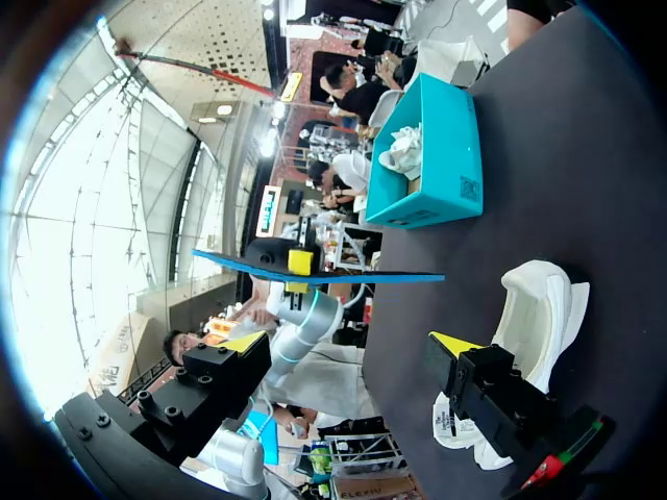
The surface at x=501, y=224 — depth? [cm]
About 30.0 cm.
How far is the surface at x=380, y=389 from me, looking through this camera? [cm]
About 68.4 cm from the camera.
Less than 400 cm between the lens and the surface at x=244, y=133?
no
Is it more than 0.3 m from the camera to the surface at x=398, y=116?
yes
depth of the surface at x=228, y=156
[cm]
I'd say 543.7 cm.
